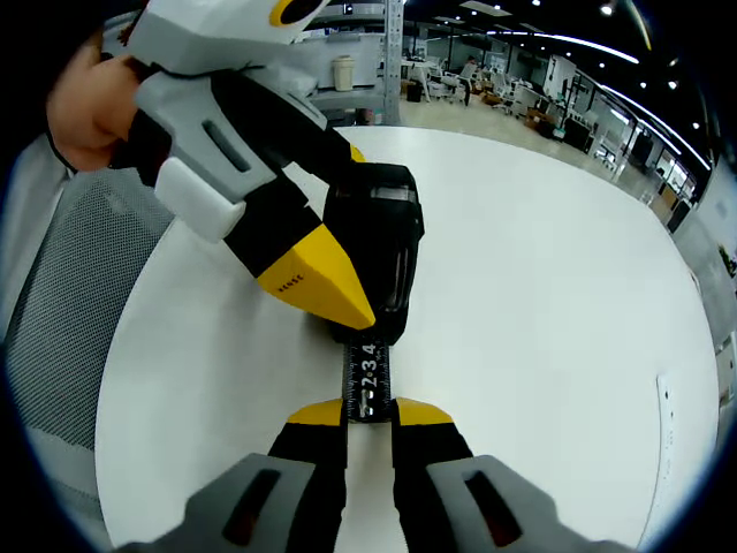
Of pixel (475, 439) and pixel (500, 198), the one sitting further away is pixel (500, 198).
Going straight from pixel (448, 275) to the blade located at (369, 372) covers 0.098 meters.
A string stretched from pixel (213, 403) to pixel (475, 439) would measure 0.163 meters.
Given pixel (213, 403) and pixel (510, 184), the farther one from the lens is pixel (510, 184).
